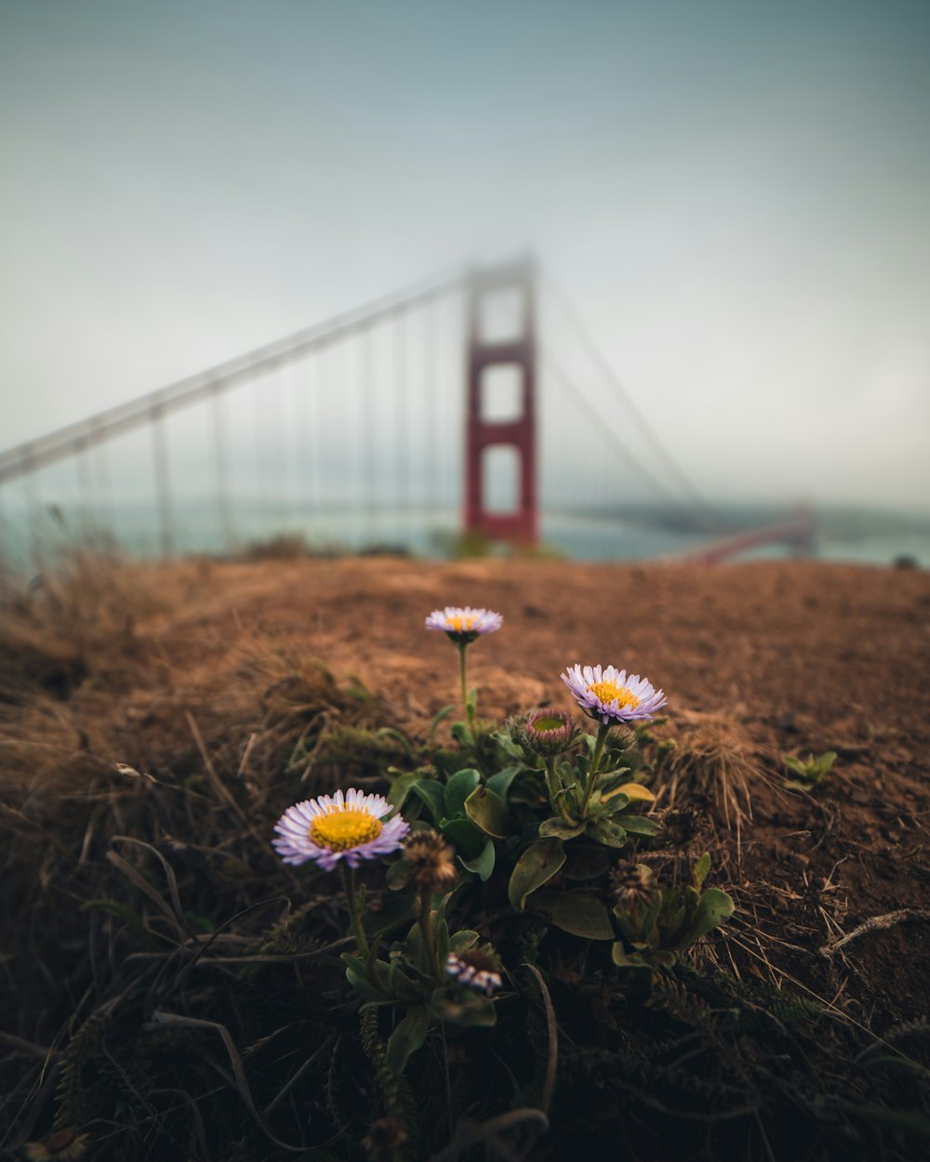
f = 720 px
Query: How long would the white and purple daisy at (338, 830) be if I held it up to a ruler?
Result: about 4.3 cm
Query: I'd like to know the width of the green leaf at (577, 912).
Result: about 1.5 cm
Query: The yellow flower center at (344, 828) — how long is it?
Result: about 2.4 cm
